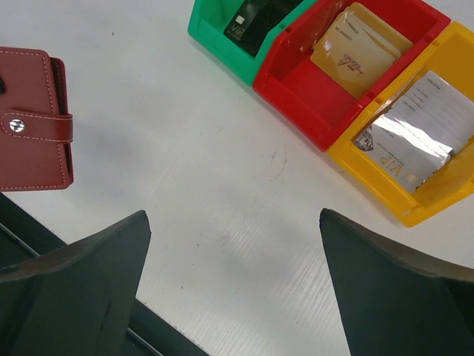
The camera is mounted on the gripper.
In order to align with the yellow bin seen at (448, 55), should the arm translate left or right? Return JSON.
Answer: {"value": "right"}
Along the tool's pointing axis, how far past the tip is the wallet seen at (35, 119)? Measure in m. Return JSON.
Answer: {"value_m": 0.083}
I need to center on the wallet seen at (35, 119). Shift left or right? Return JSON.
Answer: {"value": "left"}
